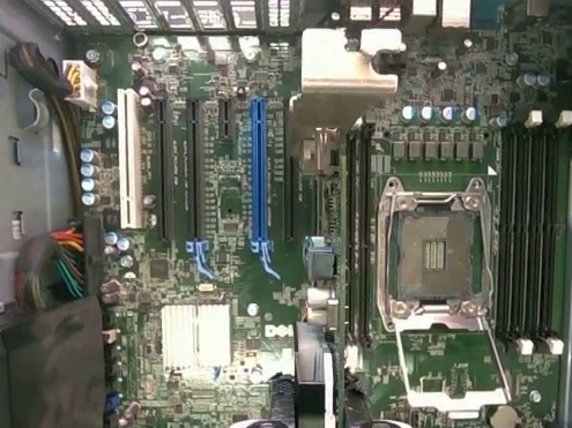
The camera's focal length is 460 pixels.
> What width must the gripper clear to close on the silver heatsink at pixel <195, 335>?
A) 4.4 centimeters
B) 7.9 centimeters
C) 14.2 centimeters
A) 4.4 centimeters
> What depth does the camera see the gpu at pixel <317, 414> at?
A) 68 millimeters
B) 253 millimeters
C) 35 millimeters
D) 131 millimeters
D) 131 millimeters
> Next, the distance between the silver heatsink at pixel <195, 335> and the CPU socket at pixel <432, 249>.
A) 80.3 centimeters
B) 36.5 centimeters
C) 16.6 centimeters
C) 16.6 centimeters
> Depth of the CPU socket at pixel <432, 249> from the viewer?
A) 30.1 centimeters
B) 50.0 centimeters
A) 30.1 centimeters
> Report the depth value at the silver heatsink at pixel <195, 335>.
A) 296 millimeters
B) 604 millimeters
A) 296 millimeters
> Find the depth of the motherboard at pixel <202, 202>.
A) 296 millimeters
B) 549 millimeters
A) 296 millimeters
